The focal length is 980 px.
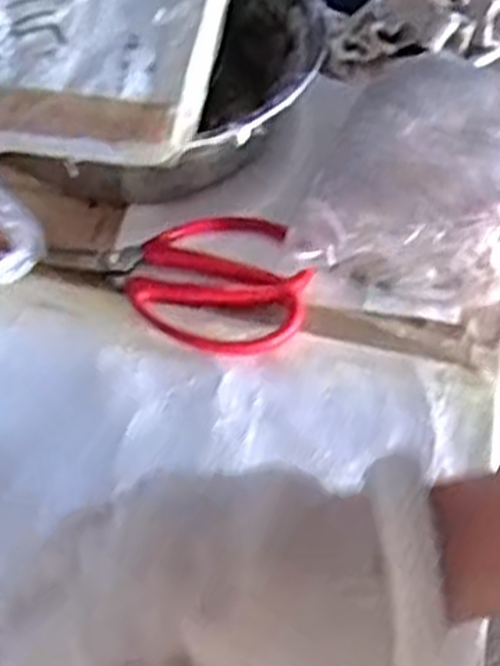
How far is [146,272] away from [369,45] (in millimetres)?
218

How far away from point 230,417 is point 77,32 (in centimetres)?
22.9

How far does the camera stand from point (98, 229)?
570 mm

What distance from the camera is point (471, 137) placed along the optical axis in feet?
1.715

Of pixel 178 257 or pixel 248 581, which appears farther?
pixel 178 257

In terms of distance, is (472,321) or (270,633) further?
(472,321)

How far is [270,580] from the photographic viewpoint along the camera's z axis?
0.872 feet

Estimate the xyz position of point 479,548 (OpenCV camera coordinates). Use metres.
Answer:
(0.062, 0.058, 0.263)

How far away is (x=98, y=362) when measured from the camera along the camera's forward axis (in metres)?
0.504

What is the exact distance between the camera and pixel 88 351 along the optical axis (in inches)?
19.93

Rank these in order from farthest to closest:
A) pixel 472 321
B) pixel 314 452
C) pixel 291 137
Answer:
pixel 291 137, pixel 472 321, pixel 314 452

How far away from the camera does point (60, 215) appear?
0.574 meters

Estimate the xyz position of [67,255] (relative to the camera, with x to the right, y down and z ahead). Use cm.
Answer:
(-9.9, -4.2, 53.4)

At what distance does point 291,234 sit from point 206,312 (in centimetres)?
6.3

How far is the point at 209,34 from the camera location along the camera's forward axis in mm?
536

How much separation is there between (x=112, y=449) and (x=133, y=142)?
151mm

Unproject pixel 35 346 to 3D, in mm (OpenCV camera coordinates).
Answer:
(-109, 7, 504)

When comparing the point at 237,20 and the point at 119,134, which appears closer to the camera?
the point at 119,134

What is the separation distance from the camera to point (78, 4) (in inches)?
21.74

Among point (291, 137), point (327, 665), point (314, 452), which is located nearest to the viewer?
point (327, 665)

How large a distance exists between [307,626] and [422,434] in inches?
9.04

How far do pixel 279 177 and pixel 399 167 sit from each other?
0.479 feet

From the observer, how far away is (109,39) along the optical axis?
54.0 cm
